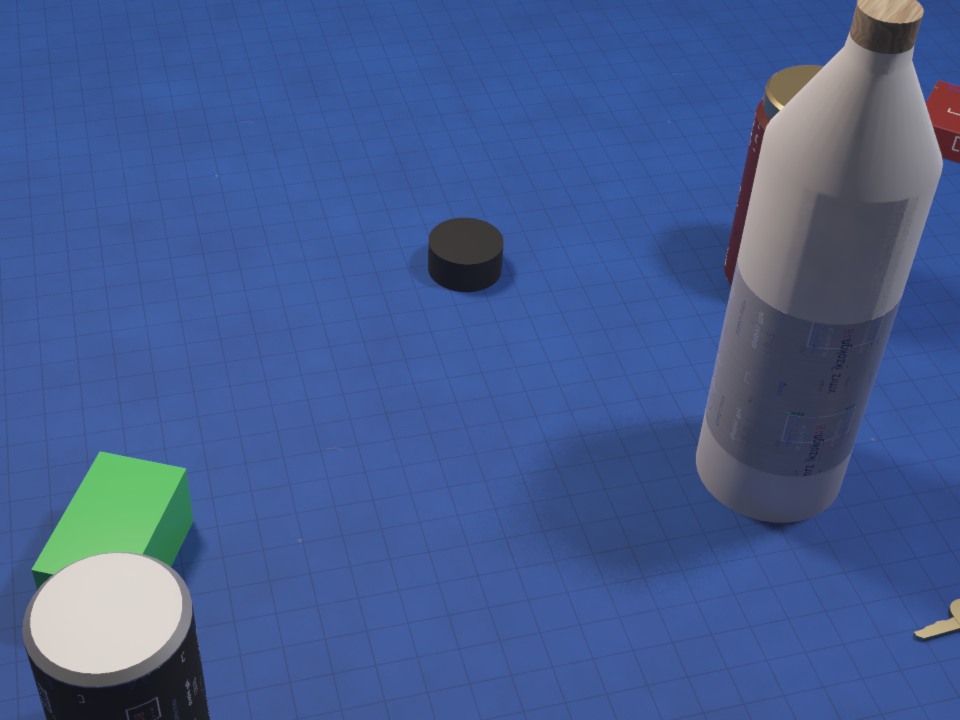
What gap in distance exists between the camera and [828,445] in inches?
31.28

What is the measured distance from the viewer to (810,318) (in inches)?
28.69

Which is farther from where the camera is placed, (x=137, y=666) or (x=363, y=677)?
(x=363, y=677)

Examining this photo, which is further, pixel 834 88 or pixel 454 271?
pixel 454 271

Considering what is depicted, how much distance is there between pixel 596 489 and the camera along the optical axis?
848 mm

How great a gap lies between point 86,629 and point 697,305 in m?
0.499

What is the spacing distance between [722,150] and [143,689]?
26.35 inches

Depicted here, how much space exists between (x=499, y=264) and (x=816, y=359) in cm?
28.9

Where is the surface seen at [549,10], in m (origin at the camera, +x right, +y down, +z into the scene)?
(0.061, -0.309, 1.260)

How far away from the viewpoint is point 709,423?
2.725 feet

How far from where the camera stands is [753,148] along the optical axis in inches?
36.02

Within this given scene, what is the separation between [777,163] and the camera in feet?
2.279

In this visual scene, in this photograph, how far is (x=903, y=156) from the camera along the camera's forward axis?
26.52 inches

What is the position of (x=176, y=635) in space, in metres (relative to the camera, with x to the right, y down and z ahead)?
(-0.134, 0.121, 0.628)

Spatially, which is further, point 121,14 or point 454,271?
point 121,14

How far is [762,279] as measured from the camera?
2.410 ft

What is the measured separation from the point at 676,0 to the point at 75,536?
2.562ft
